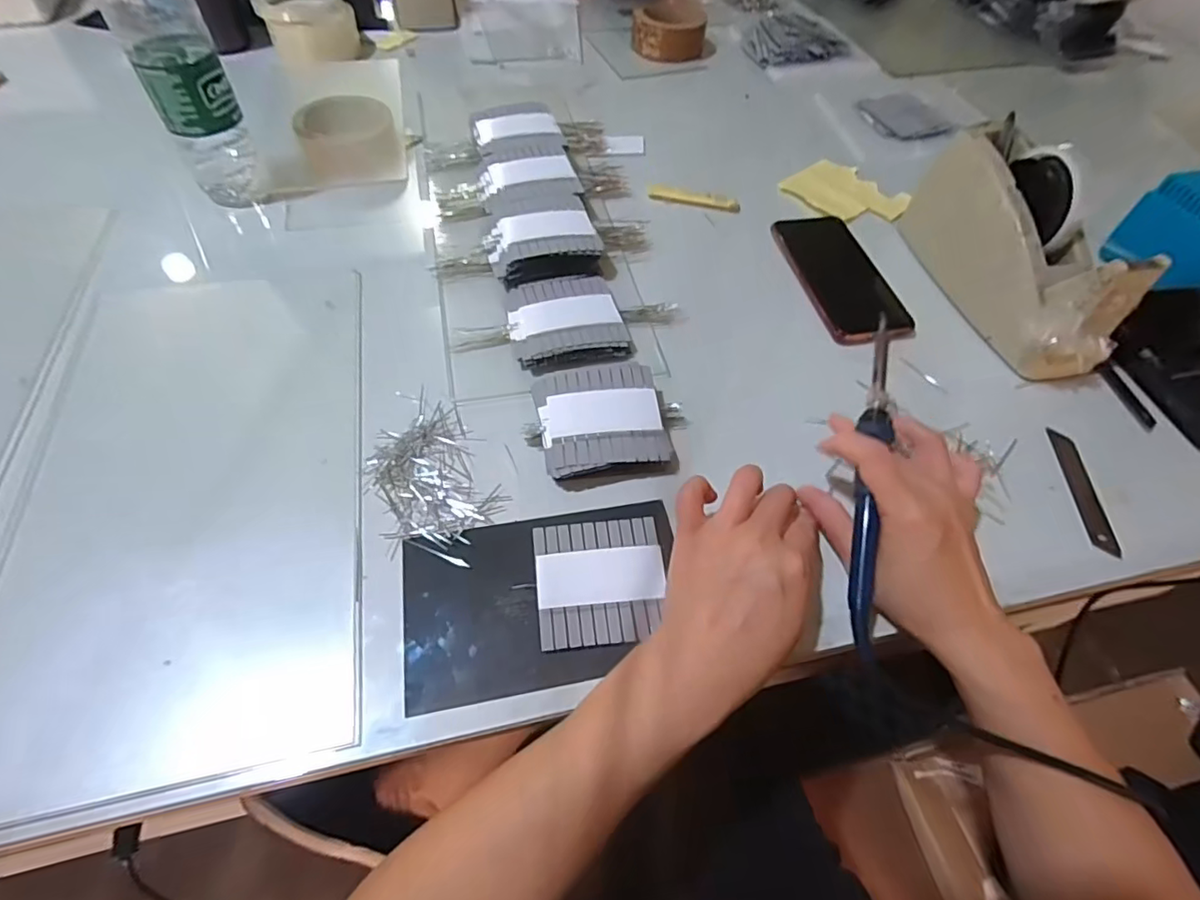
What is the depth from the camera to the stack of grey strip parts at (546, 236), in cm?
51.5
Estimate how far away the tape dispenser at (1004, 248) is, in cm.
48.8
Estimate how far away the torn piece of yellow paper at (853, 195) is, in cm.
60.7
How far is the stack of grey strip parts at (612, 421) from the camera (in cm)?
41.3
